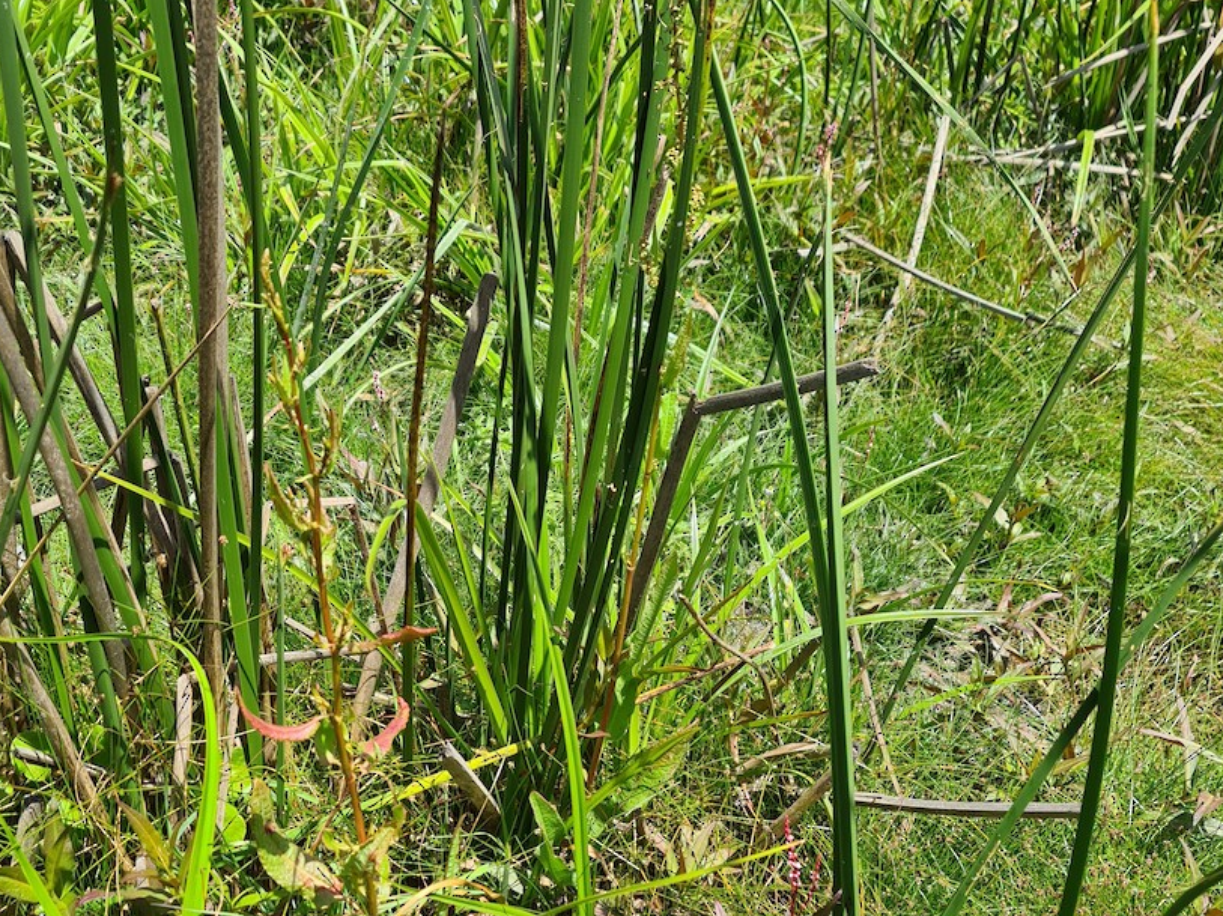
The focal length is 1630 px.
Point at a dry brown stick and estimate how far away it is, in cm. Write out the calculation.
Pixel: (418, 403)
Edges: (408, 749), (441, 122)
Apparent size = sqrt((441 - 408)**2 + (749 - 122)**2) = 628 px
Actual size ~ 46.0 cm
Depth = focal length * actual size / apparent size = 1630 * 46.0 / 628 = 119.4 cm
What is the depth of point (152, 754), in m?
1.437
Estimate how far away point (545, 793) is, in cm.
149.2
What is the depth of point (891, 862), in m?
1.570
